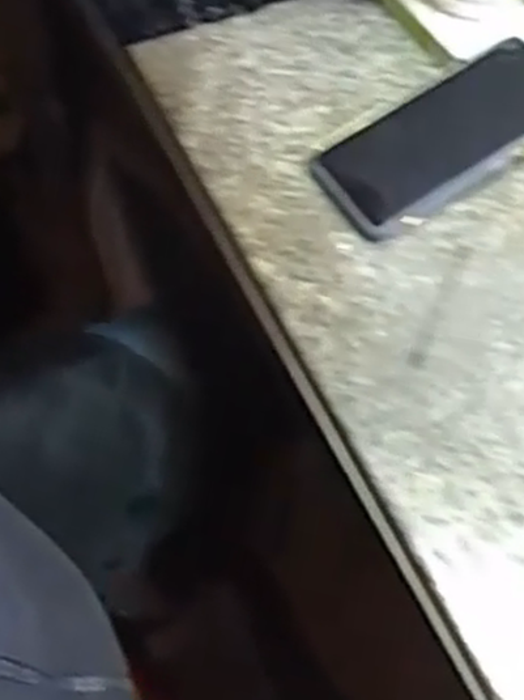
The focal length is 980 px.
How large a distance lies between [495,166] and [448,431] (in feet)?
0.573

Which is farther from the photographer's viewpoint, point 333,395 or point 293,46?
point 293,46

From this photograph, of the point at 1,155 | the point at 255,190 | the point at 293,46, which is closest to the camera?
the point at 255,190

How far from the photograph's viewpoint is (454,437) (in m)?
0.486

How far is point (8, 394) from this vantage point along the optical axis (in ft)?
2.202

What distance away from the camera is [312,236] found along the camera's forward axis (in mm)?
552

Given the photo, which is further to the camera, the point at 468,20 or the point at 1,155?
the point at 1,155

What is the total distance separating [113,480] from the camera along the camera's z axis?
2.150ft

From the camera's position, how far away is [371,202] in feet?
1.825

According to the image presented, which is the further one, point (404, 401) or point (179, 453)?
point (179, 453)

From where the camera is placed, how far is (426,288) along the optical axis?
53.5 centimetres

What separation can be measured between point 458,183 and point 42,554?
298mm

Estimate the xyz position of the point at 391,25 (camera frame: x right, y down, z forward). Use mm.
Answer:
(88, -221, 646)

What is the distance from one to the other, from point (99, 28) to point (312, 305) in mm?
270

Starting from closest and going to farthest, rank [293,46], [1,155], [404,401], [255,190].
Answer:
[404,401]
[255,190]
[293,46]
[1,155]

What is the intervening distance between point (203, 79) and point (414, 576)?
342 millimetres

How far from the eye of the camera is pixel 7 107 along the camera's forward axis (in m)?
1.471

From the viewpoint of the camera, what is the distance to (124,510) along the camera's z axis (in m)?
0.655

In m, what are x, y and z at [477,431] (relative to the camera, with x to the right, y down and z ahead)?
(0.107, 0.040, 0.487)

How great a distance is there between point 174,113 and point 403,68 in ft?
0.508

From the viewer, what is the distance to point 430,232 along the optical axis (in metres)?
0.553

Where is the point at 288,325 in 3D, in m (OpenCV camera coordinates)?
(0.014, -0.013, 0.523)

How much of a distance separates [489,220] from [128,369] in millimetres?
260
